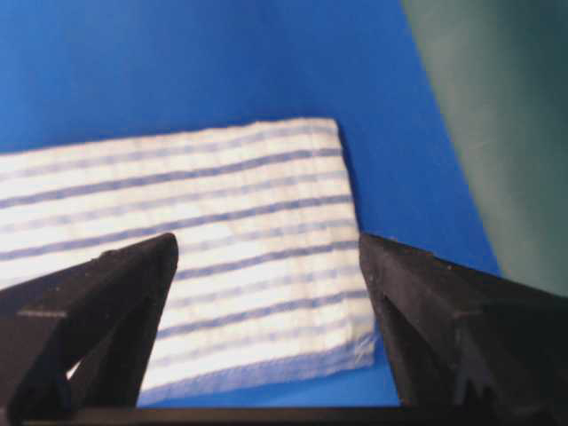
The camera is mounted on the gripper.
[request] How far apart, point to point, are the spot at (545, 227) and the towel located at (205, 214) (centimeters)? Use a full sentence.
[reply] A straight line from the spot at (545, 227) to the towel located at (205, 214) would be 19.9 cm long.
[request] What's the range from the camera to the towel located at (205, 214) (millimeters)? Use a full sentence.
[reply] The distance from the camera to the towel located at (205, 214) is 302 mm.
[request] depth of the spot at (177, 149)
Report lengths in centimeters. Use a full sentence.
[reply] The spot at (177, 149) has a depth from the camera of 31.0 cm.
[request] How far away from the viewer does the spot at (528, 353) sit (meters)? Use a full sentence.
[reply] The spot at (528, 353) lies at roughly 0.080 m from the camera.
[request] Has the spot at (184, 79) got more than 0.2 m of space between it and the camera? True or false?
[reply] True
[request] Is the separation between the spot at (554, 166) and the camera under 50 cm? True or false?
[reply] True
